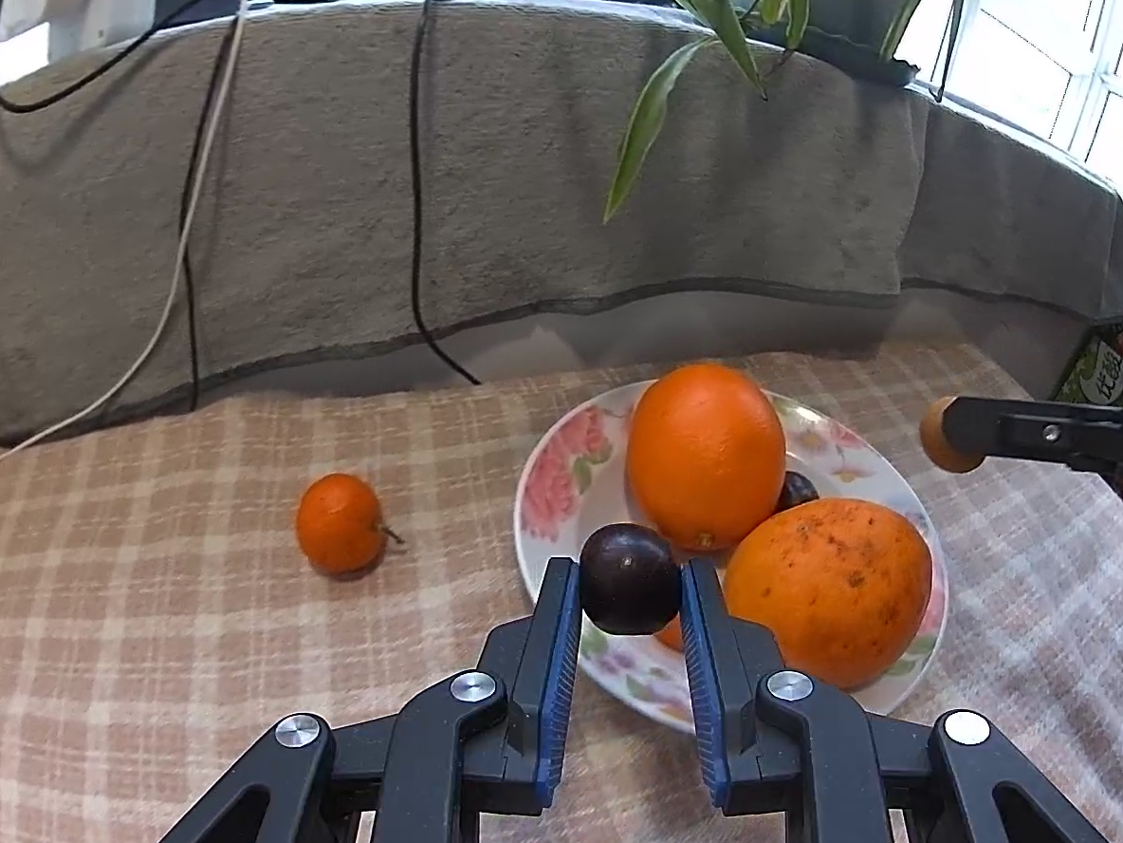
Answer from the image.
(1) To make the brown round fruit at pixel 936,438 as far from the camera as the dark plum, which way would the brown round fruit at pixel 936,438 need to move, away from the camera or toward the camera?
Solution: toward the camera
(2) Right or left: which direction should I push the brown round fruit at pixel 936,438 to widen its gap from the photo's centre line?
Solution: right
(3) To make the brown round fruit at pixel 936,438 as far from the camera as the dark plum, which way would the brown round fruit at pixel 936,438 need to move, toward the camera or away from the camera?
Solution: toward the camera
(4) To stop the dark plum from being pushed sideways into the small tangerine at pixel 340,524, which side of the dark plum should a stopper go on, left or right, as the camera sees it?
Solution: left
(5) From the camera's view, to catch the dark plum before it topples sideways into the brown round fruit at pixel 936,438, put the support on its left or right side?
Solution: right
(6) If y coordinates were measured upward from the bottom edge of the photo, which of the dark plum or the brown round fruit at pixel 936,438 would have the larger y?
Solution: the brown round fruit
